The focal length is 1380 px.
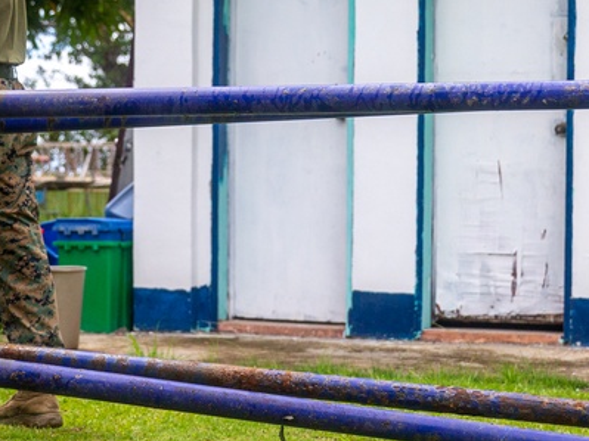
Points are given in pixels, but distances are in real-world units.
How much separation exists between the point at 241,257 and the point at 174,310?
46 centimetres

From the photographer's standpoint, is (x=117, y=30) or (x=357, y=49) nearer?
(x=357, y=49)

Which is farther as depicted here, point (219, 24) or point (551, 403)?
point (219, 24)

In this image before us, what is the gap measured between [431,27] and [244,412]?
4.66 m

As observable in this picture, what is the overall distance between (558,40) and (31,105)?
4.59 meters

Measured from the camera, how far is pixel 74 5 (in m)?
12.9

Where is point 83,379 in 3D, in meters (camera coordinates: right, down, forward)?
(-0.44, 0.33, 2.95)

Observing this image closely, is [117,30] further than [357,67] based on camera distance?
Yes

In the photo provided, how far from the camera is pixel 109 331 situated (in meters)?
7.64

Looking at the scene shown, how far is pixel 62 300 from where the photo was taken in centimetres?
615

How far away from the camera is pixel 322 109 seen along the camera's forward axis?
269 centimetres

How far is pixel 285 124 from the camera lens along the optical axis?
294 inches

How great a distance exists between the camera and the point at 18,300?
470 centimetres

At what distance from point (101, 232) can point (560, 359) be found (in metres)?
2.75

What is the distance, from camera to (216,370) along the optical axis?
10.2ft

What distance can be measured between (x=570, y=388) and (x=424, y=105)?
3.07m

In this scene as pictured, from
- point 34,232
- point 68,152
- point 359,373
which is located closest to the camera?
point 34,232

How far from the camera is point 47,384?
2.98 metres

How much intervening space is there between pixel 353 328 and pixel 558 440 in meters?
4.71

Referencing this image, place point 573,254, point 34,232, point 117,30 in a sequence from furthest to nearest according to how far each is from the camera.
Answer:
point 117,30
point 573,254
point 34,232

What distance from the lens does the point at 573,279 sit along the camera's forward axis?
271 inches

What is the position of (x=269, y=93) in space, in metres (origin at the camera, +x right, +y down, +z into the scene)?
(-0.05, -0.25, 2.70)

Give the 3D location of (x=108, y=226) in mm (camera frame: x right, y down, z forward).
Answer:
(-1030, 30, 7766)
